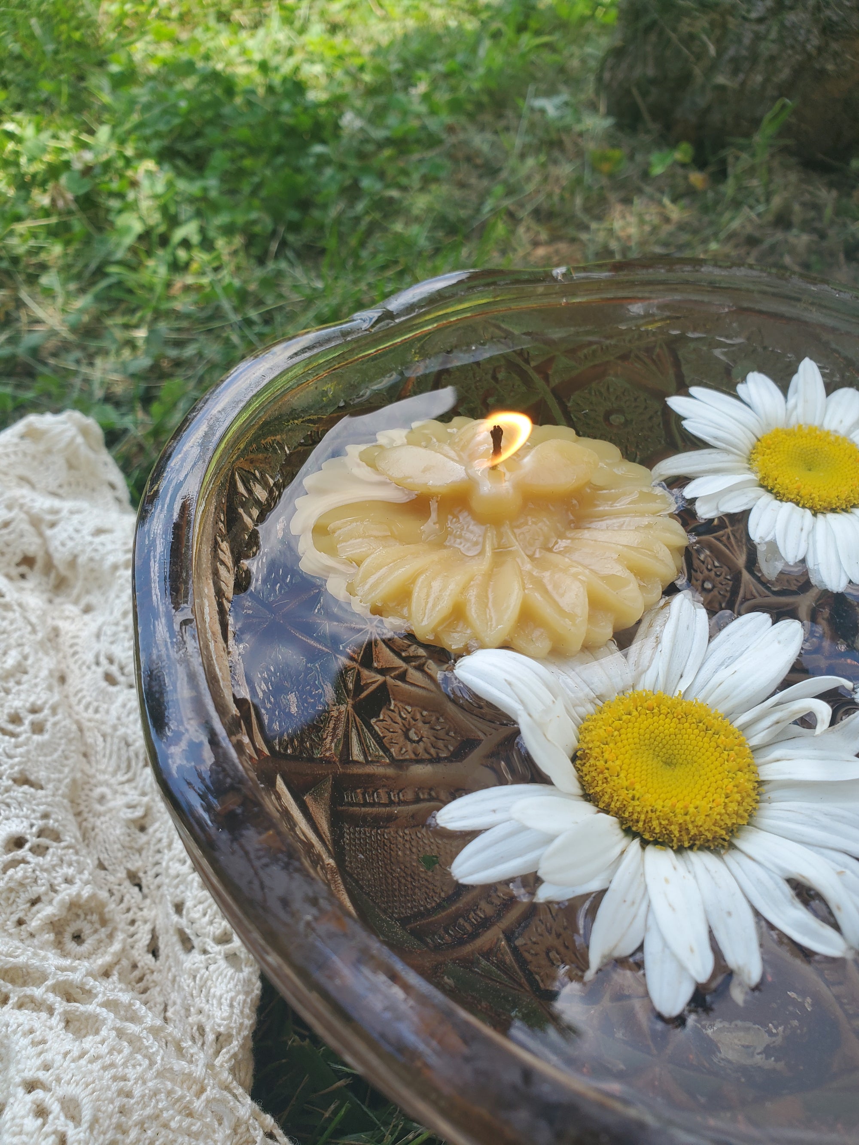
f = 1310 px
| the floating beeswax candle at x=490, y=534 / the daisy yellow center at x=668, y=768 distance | 4.6 centimeters |
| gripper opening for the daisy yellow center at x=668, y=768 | 2.5 centimeters |
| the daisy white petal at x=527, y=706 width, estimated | 0.8 centimeters |
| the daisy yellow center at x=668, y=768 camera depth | 17.0 centimeters |
